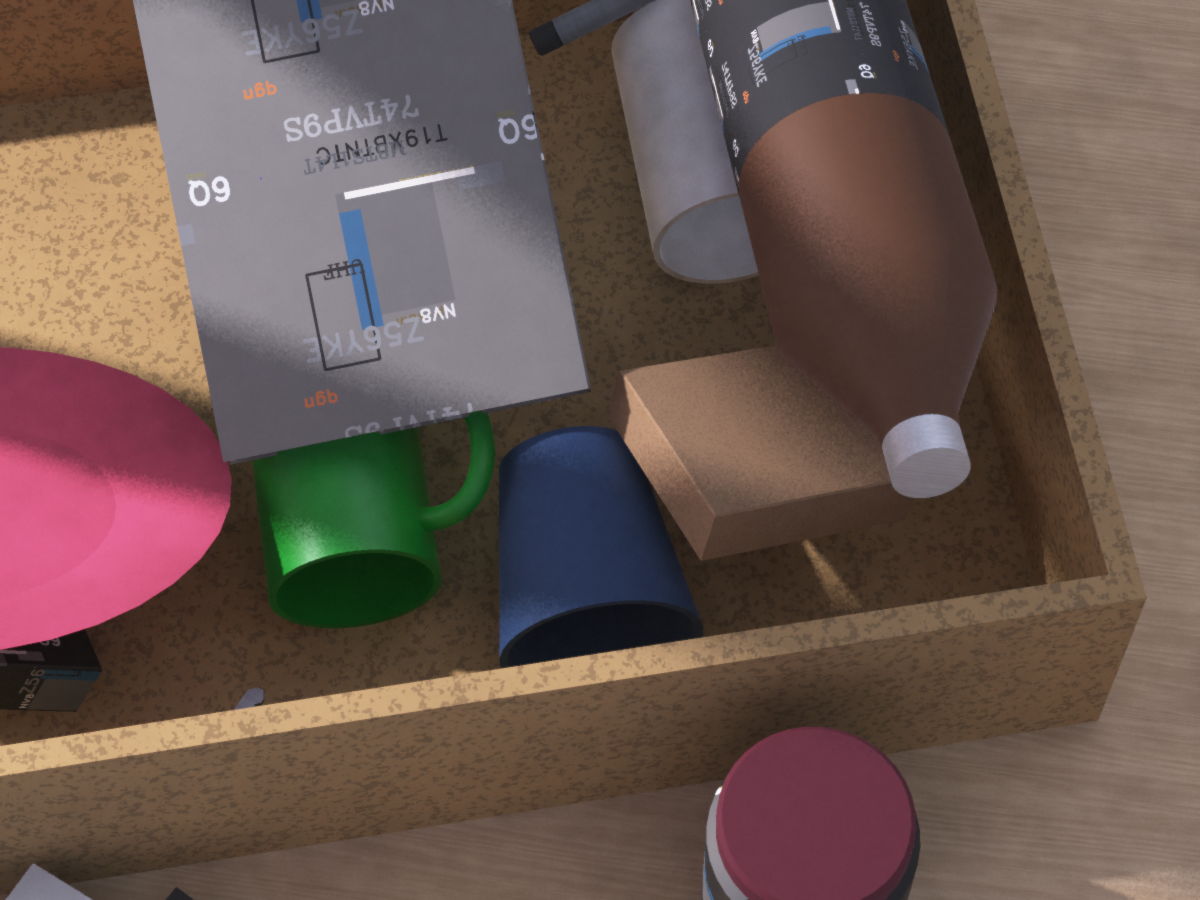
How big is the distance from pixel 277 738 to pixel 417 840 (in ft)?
0.41

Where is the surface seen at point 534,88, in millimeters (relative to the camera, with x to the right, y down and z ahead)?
(-31, -171, 1288)

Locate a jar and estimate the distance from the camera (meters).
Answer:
[811,823], 1.007 meters

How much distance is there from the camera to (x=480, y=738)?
1044mm

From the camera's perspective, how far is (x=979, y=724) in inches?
44.01

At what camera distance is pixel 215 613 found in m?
1.16

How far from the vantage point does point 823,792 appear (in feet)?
3.32

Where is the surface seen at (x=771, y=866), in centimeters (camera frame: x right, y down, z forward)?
(6.3, 15.3, 99.9)

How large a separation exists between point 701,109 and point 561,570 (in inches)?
9.25

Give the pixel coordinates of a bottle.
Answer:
(856,217)

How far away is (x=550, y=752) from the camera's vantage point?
3.503 feet

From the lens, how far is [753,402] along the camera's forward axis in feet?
3.67

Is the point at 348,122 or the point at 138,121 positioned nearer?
the point at 348,122

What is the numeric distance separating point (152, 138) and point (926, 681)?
0.46m

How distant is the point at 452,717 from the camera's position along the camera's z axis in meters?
1.02

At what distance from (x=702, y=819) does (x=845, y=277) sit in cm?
24.1

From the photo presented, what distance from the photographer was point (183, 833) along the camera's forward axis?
107.9cm

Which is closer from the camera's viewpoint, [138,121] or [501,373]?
[501,373]

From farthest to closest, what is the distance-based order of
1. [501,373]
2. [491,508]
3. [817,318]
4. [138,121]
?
[138,121] > [491,508] > [501,373] > [817,318]
